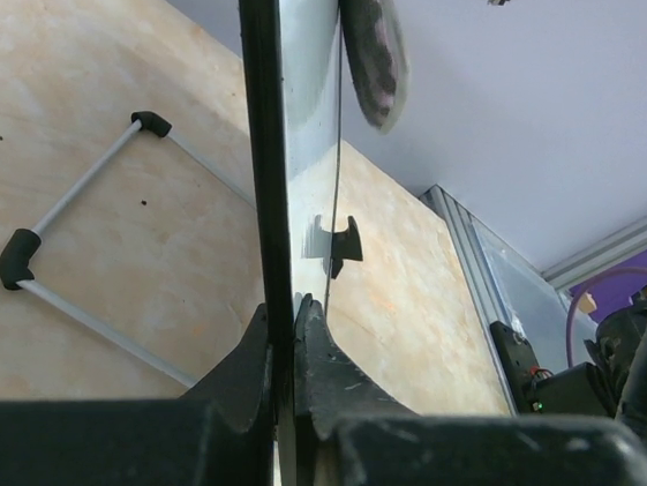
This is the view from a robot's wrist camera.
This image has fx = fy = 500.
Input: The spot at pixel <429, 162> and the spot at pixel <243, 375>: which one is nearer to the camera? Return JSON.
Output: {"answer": "spot at pixel <243, 375>"}
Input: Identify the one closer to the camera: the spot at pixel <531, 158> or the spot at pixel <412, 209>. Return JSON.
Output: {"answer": "spot at pixel <412, 209>"}
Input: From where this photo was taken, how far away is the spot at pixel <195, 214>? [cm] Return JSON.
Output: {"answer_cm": 29.3}
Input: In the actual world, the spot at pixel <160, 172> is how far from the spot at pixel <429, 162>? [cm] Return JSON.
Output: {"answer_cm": 44.2}
